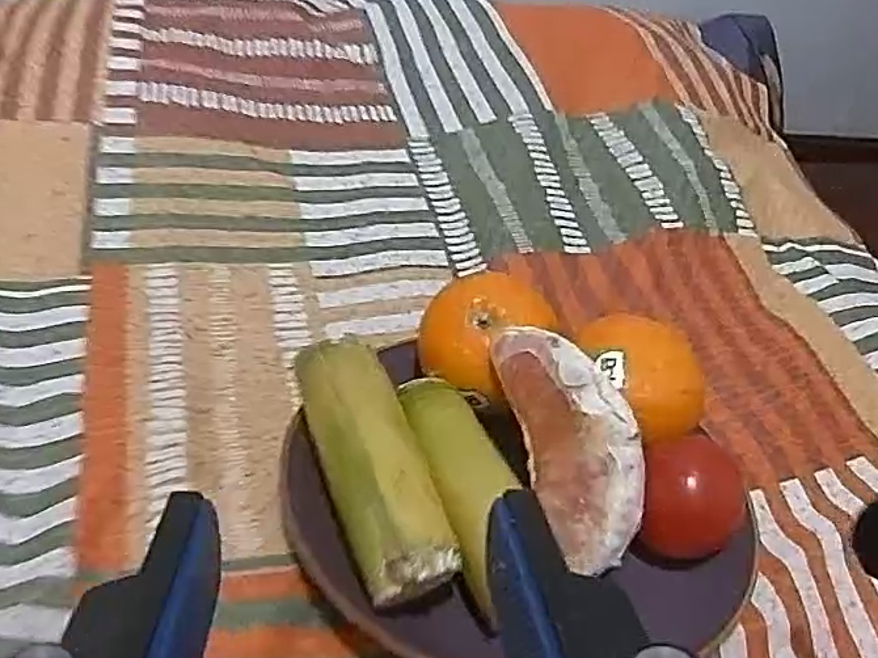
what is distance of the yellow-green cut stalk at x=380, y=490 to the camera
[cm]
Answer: Around 26.1 centimeters
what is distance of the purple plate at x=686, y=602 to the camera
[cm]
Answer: Around 27.3 centimeters
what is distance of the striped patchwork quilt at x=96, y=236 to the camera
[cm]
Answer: Around 42.3 centimeters
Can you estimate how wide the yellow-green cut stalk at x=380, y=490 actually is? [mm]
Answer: Around 34 millimeters
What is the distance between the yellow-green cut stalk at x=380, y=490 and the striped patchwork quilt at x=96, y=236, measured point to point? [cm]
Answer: Around 24.2 centimeters
